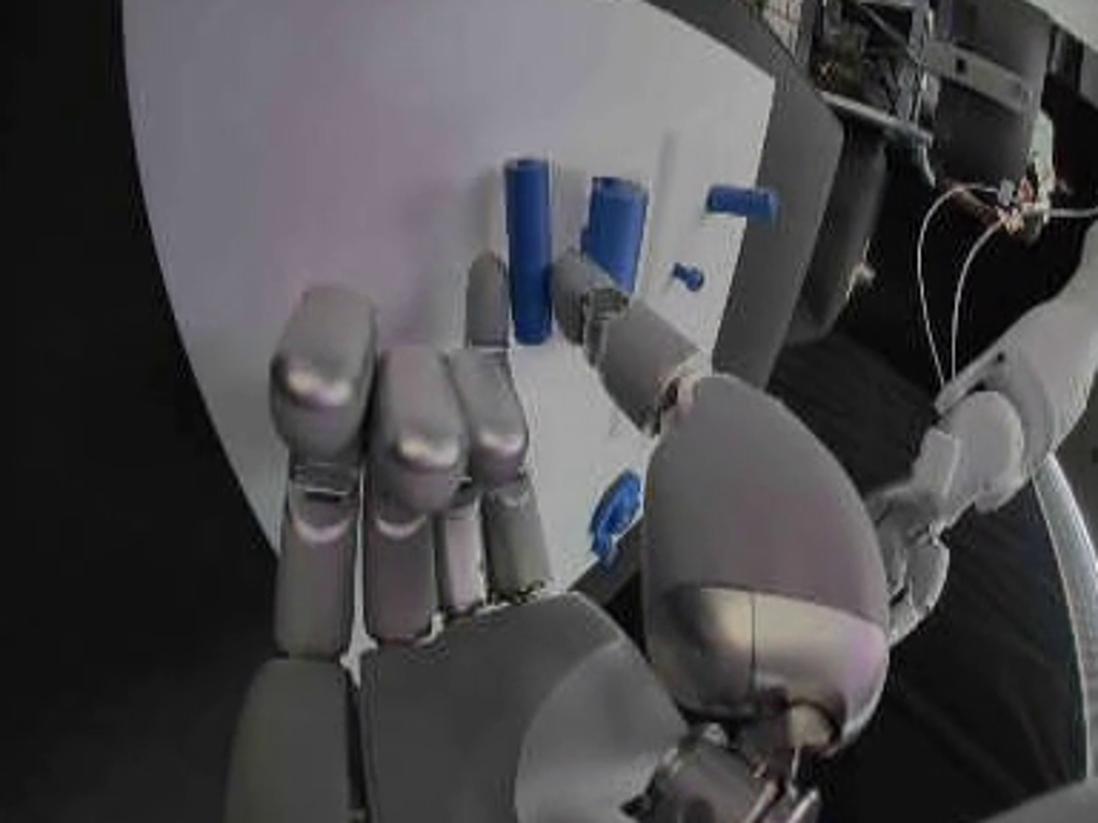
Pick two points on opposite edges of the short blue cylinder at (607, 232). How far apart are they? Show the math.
Physical size ≈ 2.4 cm
Edge pixels: (585, 229), (642, 238)
Size in the image = sqrt((642 - 585)^2 + (238 - 229)^2) = 58 px
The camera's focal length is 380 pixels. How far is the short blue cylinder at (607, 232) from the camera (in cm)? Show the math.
Distance = focal length * physical size / size in the image = 380 * 2.4 / 58 = 15.7 cm
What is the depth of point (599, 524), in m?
0.319
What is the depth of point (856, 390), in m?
2.014
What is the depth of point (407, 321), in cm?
13.6
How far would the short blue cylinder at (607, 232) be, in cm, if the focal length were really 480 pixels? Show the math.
Distance = focal length * physical size / size in the image = 480 * 2.4 / 58 = 19.9 cm
